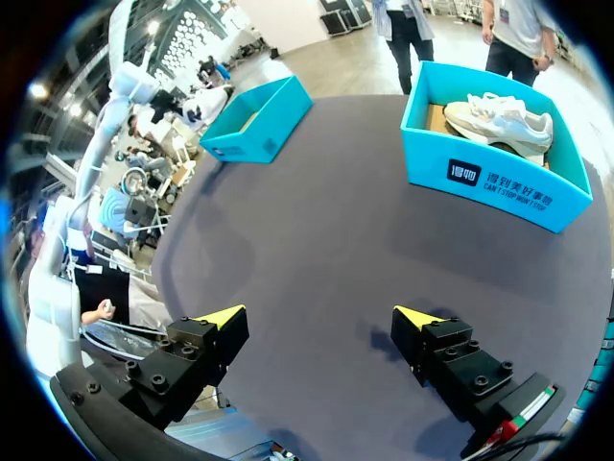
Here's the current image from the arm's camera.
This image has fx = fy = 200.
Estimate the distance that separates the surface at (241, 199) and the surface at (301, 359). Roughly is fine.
472 millimeters.

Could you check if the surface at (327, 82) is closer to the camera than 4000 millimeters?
Yep.

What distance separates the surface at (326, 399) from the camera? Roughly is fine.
281 millimeters.

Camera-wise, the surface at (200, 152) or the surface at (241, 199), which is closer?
The surface at (241, 199).

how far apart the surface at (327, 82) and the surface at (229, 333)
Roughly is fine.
3085 millimeters.

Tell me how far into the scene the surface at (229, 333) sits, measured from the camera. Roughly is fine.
85 millimeters.

